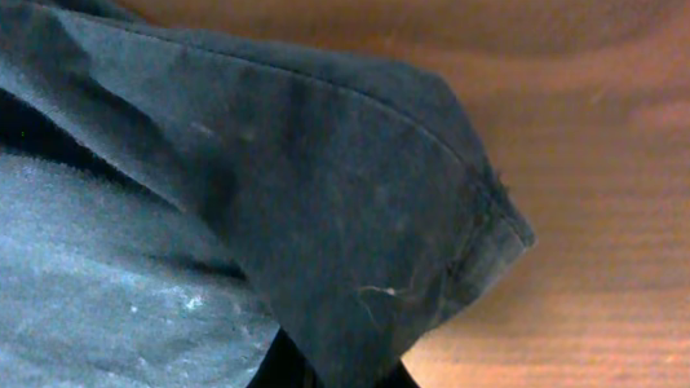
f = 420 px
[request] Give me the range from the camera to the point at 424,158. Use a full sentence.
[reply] The point at 424,158 is at a depth of 0.08 m.
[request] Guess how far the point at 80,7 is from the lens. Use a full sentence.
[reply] The distance between the camera and the point at 80,7 comes out to 0.08 m.
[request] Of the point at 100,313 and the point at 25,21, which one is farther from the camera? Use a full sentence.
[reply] Checking the point at 25,21 against the point at 100,313, the farther from the camera turns out to be the point at 100,313.
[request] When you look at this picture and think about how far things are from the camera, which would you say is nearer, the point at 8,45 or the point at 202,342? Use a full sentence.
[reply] In the comparison between the point at 8,45 and the point at 202,342, the closer to the camera is the point at 8,45.
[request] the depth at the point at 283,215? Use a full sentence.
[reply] The point at 283,215 sits 0.08 m from the camera.
